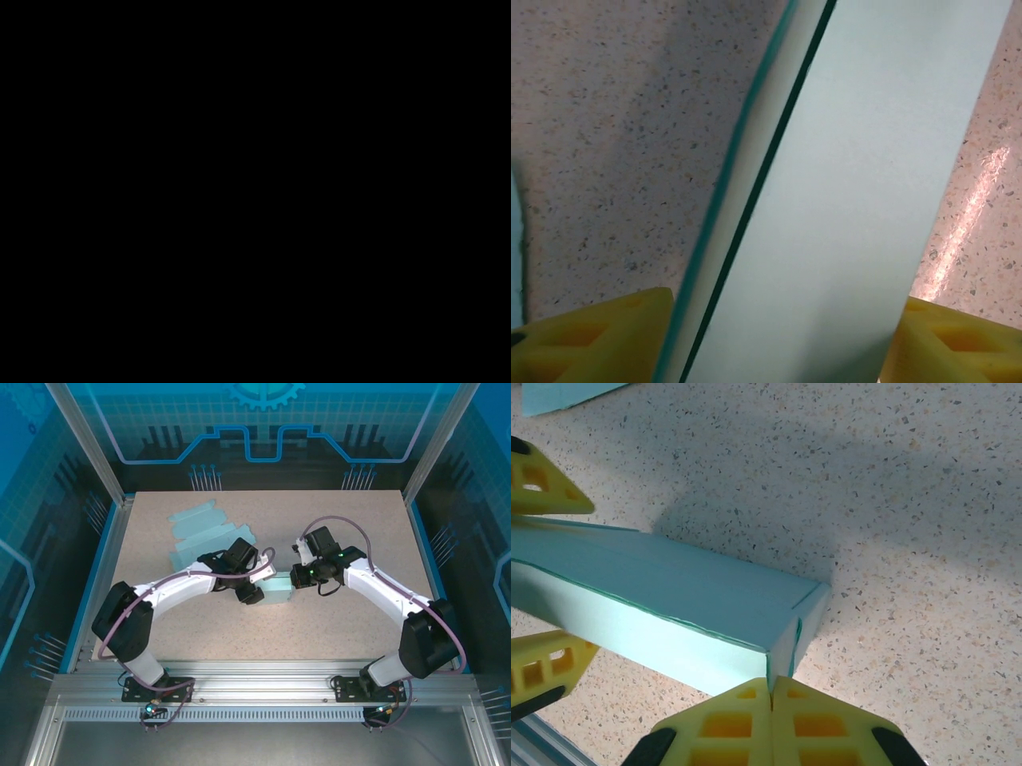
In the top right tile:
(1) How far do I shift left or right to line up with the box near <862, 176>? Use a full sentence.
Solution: For the fingers to line up with the box near <862, 176>, the hand should shift 20 millimeters right.
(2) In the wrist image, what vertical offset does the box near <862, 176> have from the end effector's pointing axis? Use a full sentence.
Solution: In the eye-in-hand camera, the up/down gap between the gripper's aim and the box near <862, 176> is 44 millimeters up.
